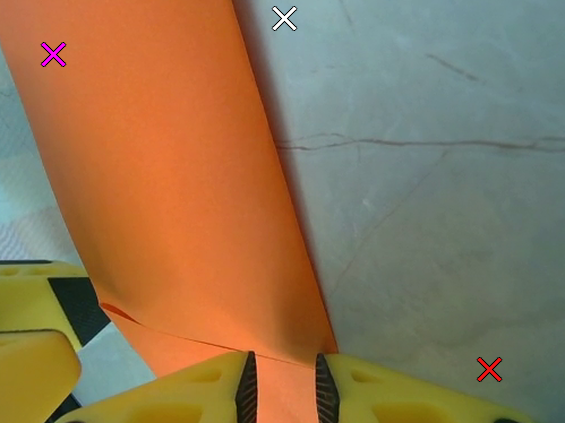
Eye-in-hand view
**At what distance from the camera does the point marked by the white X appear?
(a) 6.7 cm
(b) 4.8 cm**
a

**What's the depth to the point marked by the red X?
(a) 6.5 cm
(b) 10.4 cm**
a

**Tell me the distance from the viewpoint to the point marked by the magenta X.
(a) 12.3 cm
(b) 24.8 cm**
a

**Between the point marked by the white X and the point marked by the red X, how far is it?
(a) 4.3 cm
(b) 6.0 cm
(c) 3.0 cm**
b

